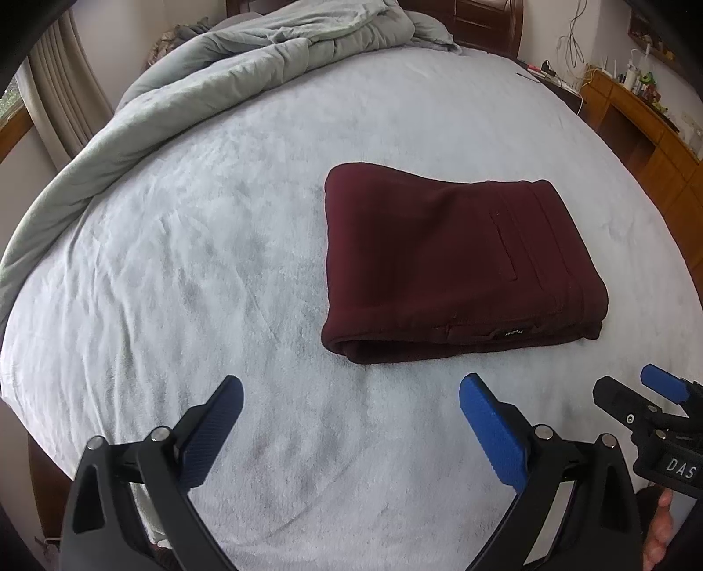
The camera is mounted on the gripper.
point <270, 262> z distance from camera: 11.3 inches
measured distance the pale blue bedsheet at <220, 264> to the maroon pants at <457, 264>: 10.1 inches
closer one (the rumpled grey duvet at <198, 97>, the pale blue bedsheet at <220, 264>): The pale blue bedsheet
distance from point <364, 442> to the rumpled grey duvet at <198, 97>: 26.3 inches
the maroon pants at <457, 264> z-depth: 9.4 inches
